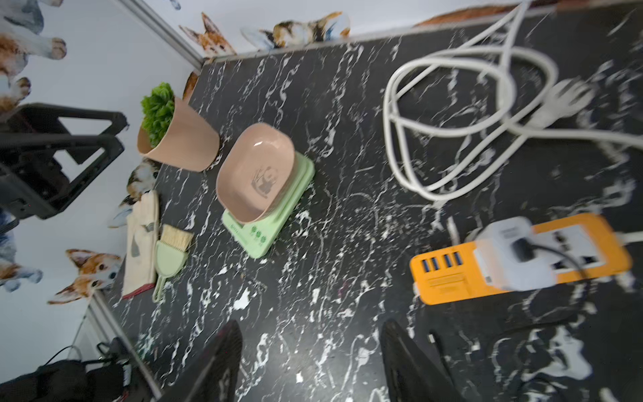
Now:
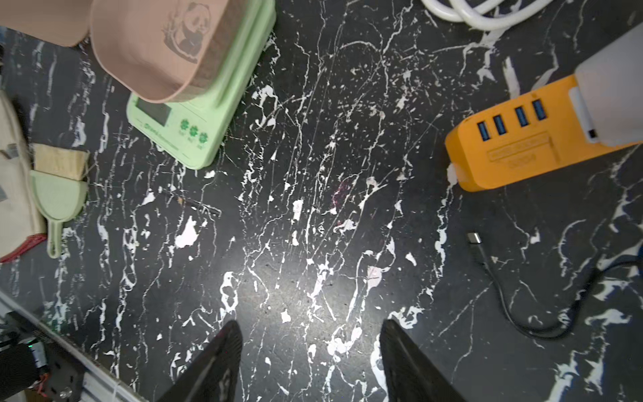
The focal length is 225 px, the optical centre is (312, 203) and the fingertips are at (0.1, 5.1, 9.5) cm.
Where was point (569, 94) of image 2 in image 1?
[473, 252]
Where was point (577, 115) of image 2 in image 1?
[479, 266]
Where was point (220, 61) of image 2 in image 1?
[279, 201]
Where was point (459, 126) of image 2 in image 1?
[412, 259]
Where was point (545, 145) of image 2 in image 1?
[461, 282]
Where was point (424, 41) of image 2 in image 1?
[399, 199]
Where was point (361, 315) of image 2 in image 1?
[353, 387]
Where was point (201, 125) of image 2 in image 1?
[263, 231]
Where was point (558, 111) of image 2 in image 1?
[468, 261]
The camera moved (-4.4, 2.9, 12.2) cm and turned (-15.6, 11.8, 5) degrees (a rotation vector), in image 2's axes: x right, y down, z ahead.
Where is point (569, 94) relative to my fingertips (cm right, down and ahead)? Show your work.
In image 1: (473, 252)
Lens distortion: small
Without the rotation = (473, 252) rotated by (15.6, -11.8, -5) degrees = (410, 177)
Shift in x = 410 − 569 = -159 px
Pixels from centre = 410 − 312 = 98 px
Depth = (focal length × move right − pixels from centre × move ahead) / shift = (225 × (-4.4) − 98 × 12.2) / (-159) = (-990 − 1195.6) / (-159) = -2185.6 / (-159) = 13.7 cm
Right of the camera ≈ 15.7 cm
Down from the camera ≈ -6.2 cm
From the fingertips = (right, down, depth) − fingertips = (15.7, -6.2, 13.7) − (0.1, 5.1, 9.5) = (15.6, -11.3, 4.2) cm
Between the fingers? no
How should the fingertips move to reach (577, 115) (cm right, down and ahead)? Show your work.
In image 1: (479, 266)
Lens distortion: small
Without the rotation = (479, 266) rotated by (15.6, -11.8, -5) degrees = (414, 189)
Shift in x = 414 − 577 = -163 px
Pixels from centre = 414 − 312 = 102 px
Depth = (focal length × move right − pixels from centre × move ahead) / shift = (225 × (-4.4) − 102 × 12.2) / (-163) = (-990 − 1244.4) / (-163) = -2234.4 / (-163) = 13.7 cm
Right of the camera ≈ 16.2 cm
Down from the camera ≈ -5.0 cm
From the fingertips = (right, down, depth) − fingertips = (16.2, -5.0, 13.7) − (0.1, 5.1, 9.5) = (16.1, -10.1, 4.2) cm
Between the fingers? no
